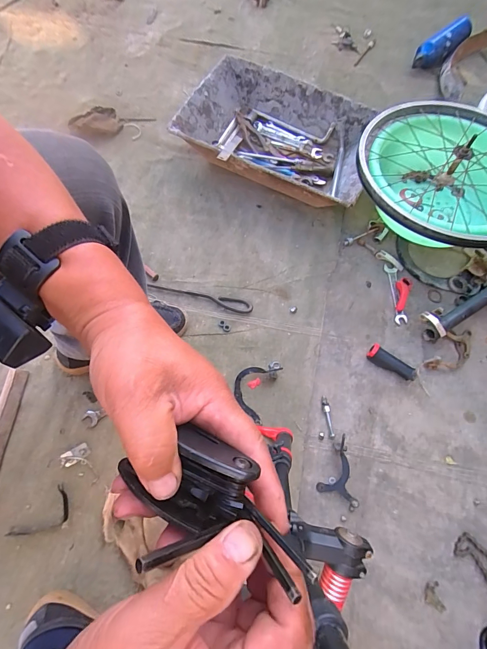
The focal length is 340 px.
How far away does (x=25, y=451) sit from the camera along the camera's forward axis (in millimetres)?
651

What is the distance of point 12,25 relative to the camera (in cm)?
107.6

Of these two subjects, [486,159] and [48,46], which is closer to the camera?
[486,159]

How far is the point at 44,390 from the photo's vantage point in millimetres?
690

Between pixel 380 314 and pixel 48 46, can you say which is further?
pixel 48 46

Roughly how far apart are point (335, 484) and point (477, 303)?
0.476 metres

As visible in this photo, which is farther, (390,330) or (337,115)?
(337,115)

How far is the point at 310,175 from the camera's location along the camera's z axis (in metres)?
0.866

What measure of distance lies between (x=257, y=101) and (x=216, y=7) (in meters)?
0.512

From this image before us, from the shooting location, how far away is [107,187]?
13.57 inches

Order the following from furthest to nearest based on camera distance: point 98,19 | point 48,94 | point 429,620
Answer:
point 98,19
point 48,94
point 429,620

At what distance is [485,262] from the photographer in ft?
2.557

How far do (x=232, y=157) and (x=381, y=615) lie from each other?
95.2 centimetres

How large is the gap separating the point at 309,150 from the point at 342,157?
0.088 meters

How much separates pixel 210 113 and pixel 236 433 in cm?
93.7

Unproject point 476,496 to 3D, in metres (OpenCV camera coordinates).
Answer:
(0.437, 0.323, 0.639)

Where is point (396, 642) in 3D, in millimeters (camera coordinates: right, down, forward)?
(250, 520, 556)

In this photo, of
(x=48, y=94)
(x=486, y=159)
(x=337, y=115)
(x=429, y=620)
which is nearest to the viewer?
(x=429, y=620)

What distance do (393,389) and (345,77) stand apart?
0.907 metres

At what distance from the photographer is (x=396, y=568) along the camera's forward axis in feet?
1.971

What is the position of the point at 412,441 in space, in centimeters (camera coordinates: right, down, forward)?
(33.5, 23.2, 67.4)

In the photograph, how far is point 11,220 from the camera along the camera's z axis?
224mm

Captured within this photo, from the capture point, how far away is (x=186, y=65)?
1.058 metres
